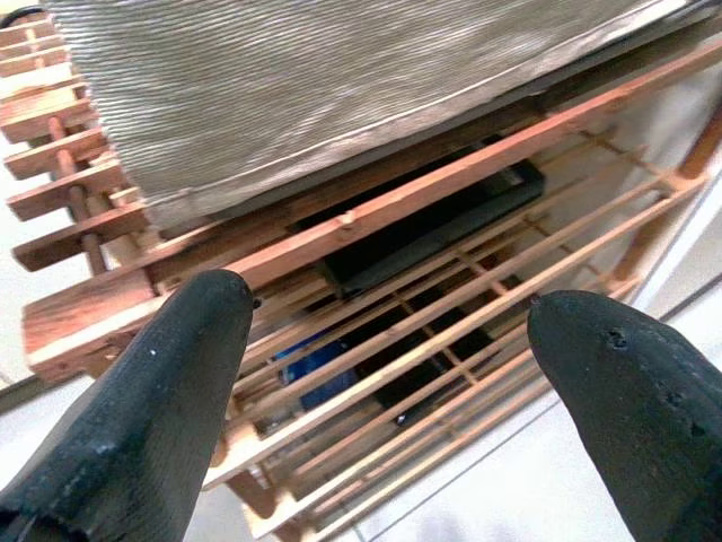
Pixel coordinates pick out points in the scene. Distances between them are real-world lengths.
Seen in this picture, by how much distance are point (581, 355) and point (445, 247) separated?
0.34 m

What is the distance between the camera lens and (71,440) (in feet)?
0.17

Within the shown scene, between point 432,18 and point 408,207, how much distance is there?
0.09m

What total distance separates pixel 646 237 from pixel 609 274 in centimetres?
8.2

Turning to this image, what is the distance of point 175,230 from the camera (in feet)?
0.63

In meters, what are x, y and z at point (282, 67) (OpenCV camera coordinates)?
(-0.029, -0.072, 0.163)

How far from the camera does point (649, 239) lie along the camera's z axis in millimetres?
542

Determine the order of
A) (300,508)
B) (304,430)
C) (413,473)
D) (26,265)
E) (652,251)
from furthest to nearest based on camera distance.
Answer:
1. (413,473)
2. (652,251)
3. (300,508)
4. (304,430)
5. (26,265)

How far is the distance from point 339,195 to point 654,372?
17.8 cm

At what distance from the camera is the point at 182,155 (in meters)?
0.17

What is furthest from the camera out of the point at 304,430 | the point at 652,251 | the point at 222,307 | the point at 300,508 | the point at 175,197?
the point at 652,251

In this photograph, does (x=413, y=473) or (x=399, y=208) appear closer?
(x=399, y=208)

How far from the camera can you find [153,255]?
0.20 meters

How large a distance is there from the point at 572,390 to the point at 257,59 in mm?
143

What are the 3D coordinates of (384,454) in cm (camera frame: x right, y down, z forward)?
(2.5, 21.8, 51.5)

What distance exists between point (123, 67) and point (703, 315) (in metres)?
0.97

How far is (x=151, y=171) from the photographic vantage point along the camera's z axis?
169mm

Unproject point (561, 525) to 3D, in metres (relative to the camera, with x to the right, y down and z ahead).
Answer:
(0.282, 0.371, 0.635)

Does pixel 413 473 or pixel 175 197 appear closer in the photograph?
pixel 175 197

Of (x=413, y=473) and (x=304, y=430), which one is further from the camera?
(x=413, y=473)

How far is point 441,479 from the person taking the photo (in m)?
0.69

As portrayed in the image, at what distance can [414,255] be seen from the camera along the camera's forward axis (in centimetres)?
40.3

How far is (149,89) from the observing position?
0.496 feet
